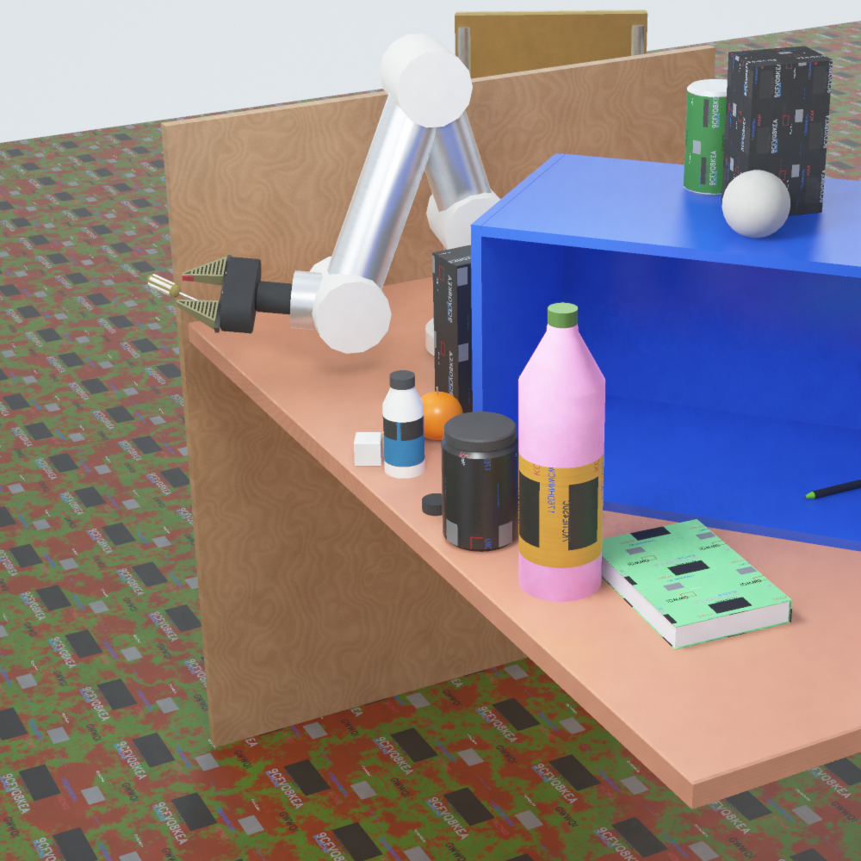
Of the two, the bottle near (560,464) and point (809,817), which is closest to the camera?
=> the bottle near (560,464)
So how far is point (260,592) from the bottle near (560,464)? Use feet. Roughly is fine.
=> ~4 ft
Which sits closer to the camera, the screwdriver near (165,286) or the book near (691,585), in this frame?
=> the book
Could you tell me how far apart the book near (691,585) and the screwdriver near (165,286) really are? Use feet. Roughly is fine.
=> ~3 ft
